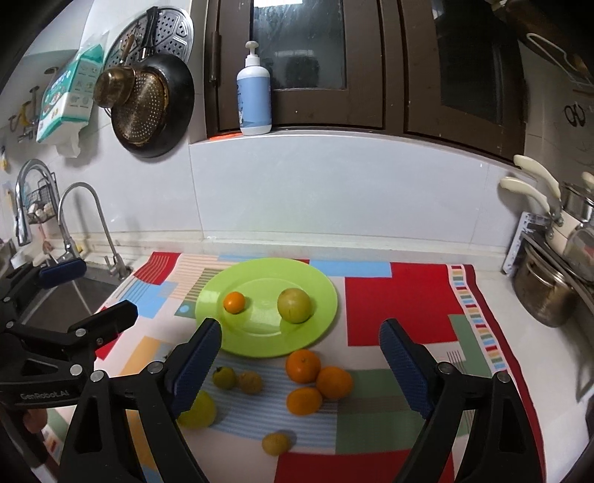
Camera distance of the mat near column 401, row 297 (inches)? Roughly is fine. 14 inches
Distance, the tangerine near column 234, row 302 to the mat (inches)? Roughly is fine. 11 inches
With the gripper opened to 3 inches, will the tangerine fit between the fingers? yes
